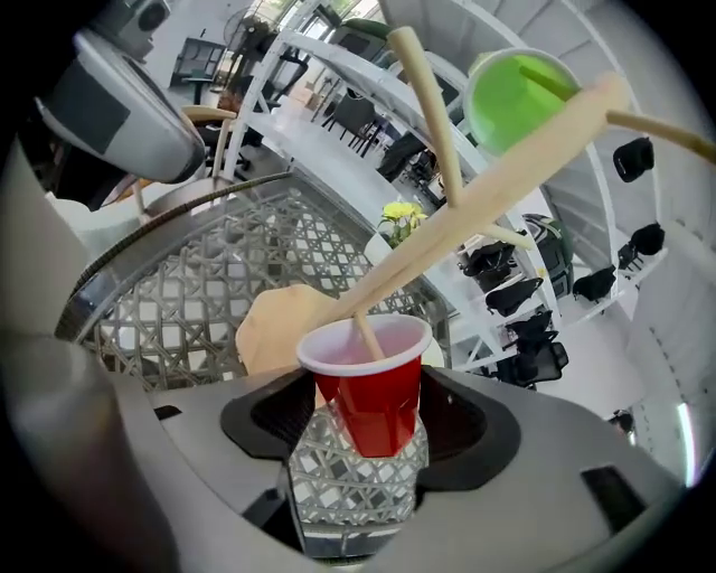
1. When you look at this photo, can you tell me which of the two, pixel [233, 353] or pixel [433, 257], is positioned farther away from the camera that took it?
That would be pixel [233, 353].
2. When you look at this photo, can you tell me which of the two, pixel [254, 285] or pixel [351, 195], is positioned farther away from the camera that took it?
That would be pixel [351, 195].
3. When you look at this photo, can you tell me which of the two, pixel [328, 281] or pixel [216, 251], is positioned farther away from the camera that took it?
That would be pixel [328, 281].
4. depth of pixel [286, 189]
The camera is 13.8 inches from pixel [286, 189].
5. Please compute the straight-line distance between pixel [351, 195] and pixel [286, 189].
Somewhere around 11.3 inches.
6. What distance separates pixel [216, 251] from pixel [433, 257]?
The distance is about 10.9 inches.
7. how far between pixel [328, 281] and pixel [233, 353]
approx 7.4 inches
